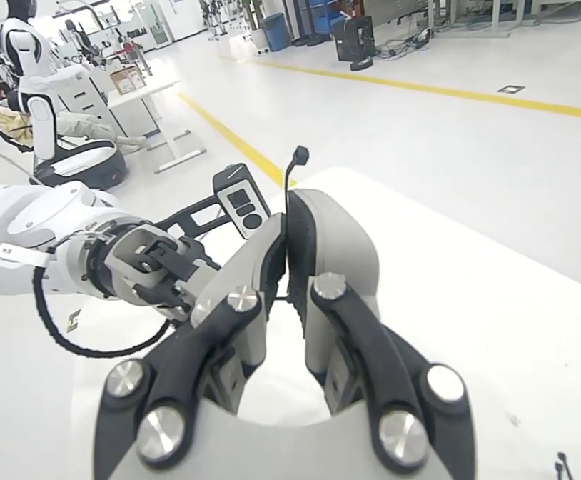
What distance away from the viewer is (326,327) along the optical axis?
0.284ft

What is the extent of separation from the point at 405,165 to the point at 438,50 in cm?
209.7

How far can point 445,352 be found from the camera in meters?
0.363

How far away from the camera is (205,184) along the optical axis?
225.8 centimetres

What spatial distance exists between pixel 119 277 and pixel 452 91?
9.057ft

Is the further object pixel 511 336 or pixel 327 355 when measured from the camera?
pixel 511 336

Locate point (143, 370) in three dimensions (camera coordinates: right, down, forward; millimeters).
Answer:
(-33, 28, 73)

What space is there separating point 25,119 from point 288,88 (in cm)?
251.7

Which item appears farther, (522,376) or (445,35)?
(445,35)

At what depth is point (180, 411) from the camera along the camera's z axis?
6.4cm

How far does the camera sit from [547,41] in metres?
2.470

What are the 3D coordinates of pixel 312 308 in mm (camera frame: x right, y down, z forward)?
(6, 18, 89)

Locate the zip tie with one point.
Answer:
(300, 153)

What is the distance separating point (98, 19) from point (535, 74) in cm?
598.8

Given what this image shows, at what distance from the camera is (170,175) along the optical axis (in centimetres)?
252.4

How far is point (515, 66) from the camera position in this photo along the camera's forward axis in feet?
7.600

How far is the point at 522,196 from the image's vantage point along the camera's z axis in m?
1.396

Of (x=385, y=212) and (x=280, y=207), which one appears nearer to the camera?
(x=385, y=212)
